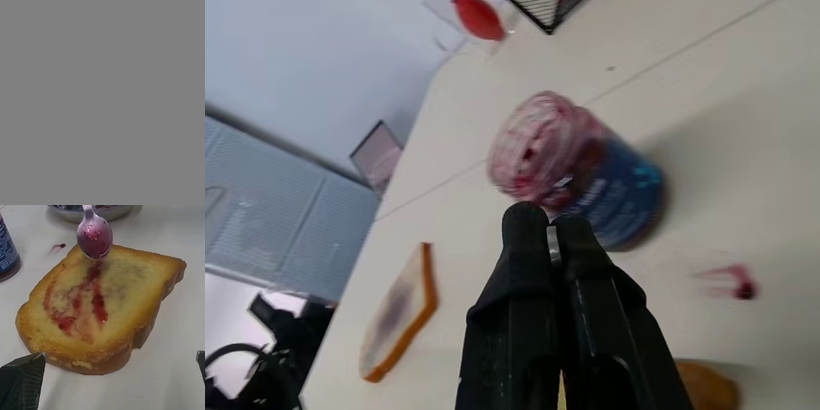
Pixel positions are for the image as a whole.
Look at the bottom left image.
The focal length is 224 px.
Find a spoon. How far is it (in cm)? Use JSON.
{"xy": [94, 234], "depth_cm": 16.7}
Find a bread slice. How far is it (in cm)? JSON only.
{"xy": [98, 308], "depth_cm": 17.0}
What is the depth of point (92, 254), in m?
0.18
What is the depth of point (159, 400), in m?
0.14
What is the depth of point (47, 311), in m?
0.17
